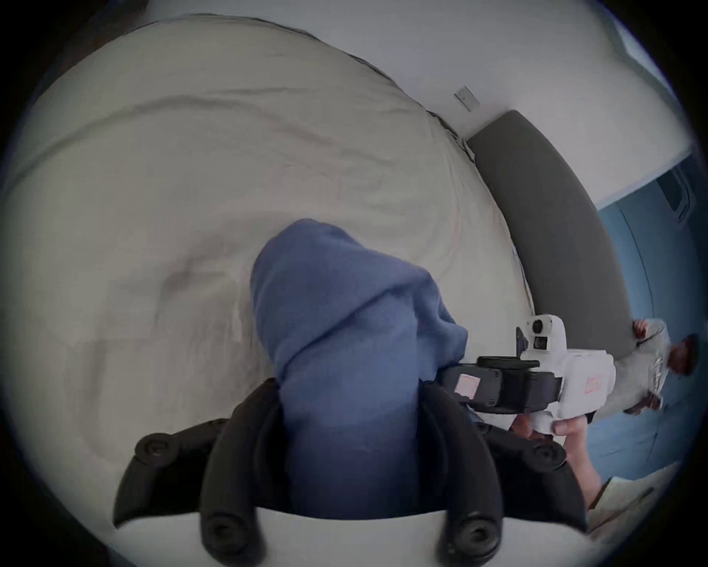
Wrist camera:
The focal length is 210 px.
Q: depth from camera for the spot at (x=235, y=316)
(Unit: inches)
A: Roughly 4.2 inches.
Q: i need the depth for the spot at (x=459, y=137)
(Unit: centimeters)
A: Roughly 108.6 centimeters.
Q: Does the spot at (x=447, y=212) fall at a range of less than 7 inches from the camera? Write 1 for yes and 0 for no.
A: 0
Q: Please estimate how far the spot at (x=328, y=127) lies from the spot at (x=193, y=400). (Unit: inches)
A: Roughly 12.2 inches.
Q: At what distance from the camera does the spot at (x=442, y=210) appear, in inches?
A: Roughly 13.1 inches.
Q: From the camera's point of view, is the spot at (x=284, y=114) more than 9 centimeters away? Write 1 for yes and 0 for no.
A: 1
